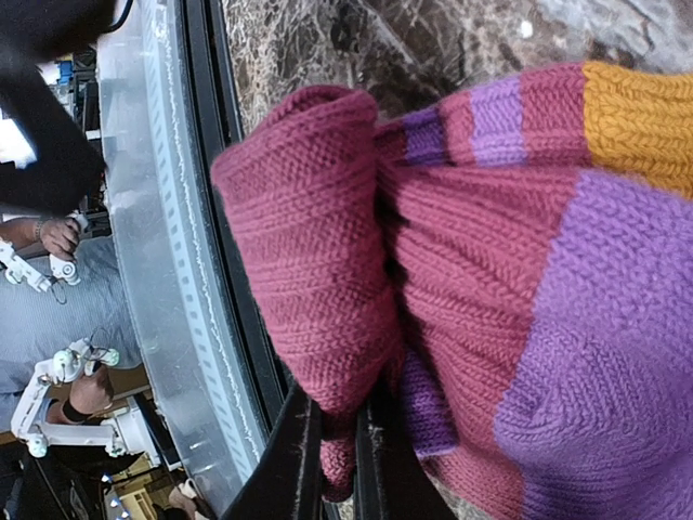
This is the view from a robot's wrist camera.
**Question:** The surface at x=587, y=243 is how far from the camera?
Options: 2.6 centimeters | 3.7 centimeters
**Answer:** 3.7 centimeters

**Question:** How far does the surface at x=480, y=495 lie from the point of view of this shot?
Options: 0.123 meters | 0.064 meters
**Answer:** 0.064 meters

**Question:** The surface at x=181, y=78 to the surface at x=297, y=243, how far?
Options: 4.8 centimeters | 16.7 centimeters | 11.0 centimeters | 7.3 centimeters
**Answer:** 16.7 centimeters

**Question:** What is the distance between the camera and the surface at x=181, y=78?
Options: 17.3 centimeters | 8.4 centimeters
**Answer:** 17.3 centimeters

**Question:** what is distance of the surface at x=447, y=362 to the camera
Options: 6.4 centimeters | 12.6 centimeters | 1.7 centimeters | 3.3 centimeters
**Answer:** 6.4 centimeters

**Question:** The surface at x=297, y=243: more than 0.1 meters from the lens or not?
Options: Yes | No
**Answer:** No

